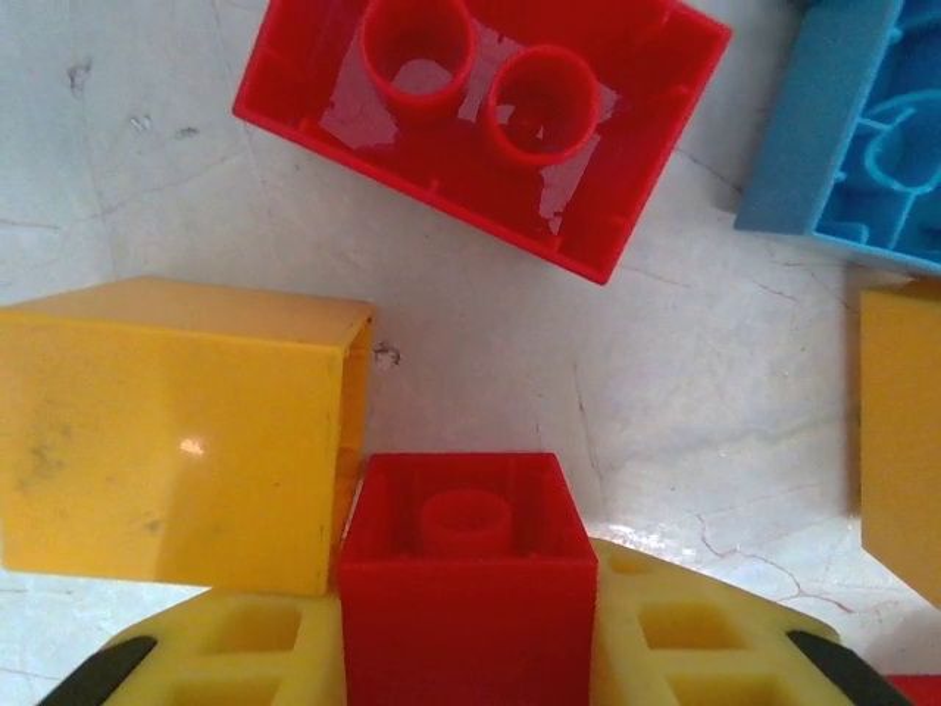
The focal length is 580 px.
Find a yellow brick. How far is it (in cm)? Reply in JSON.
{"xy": [181, 419], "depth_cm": 6.4}
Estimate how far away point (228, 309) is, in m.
0.07
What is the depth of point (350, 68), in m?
0.08
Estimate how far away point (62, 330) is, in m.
0.06
